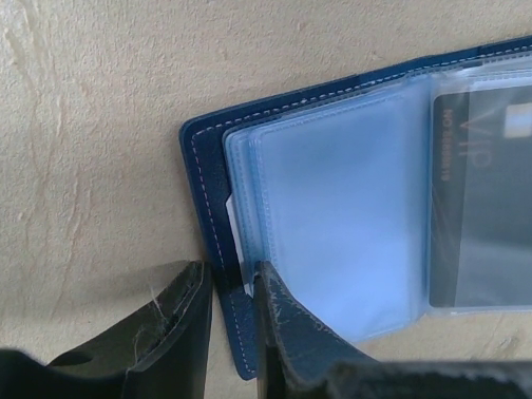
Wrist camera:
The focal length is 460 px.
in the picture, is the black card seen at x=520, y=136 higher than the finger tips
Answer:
yes
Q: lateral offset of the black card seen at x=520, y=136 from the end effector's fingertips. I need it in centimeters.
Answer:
right: 9 centimeters
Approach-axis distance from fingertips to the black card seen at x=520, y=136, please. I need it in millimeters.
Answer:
approximately 27 millimeters
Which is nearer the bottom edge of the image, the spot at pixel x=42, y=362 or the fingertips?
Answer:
the spot at pixel x=42, y=362
